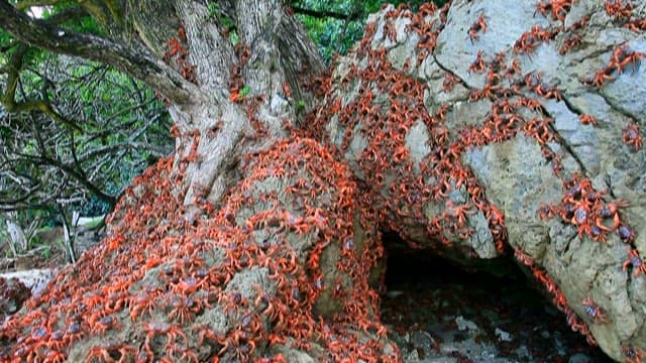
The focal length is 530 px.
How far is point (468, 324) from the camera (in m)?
4.883
